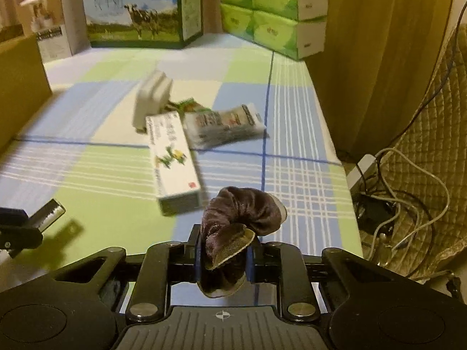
Prompt: Would the right arm have the shorter reach to the cardboard box at (52, 15), if arms stood at the photo's left and right edges?
A. yes B. no
Response: B

Prompt: Suppose a robot must pull the cardboard box at (52, 15), not push it, so it lines up with the image centre. Which side of the cardboard box at (52, 15) should the gripper hold, right or left?
A. right B. left
Response: A

